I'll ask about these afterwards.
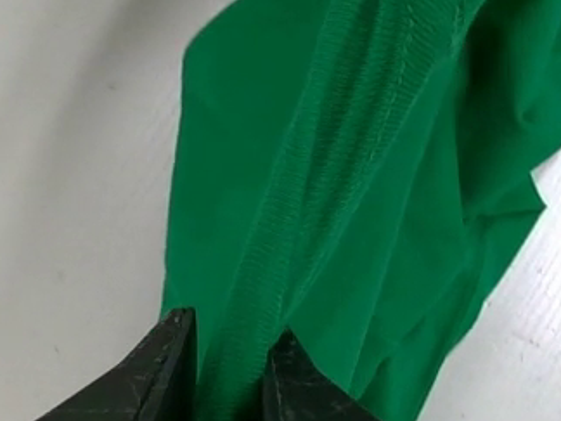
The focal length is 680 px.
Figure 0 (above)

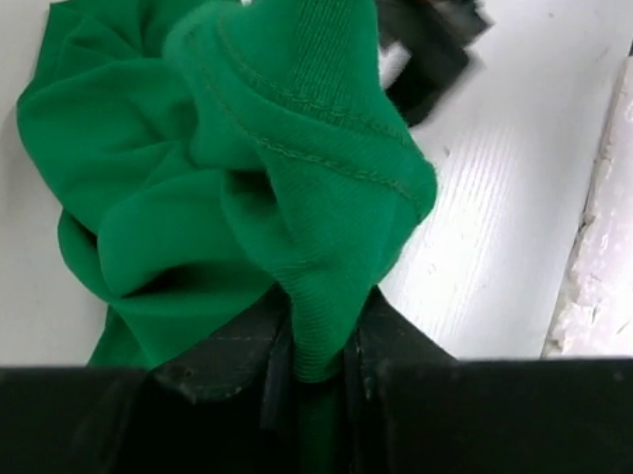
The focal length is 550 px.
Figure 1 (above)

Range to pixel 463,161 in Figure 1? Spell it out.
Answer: three hundred ninety-three millimetres
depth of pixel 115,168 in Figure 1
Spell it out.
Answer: three hundred twenty millimetres
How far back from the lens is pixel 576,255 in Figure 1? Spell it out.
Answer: three hundred ninety-five millimetres
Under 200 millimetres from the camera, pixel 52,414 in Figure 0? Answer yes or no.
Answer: yes
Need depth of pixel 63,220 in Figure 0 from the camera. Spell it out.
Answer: three hundred five millimetres
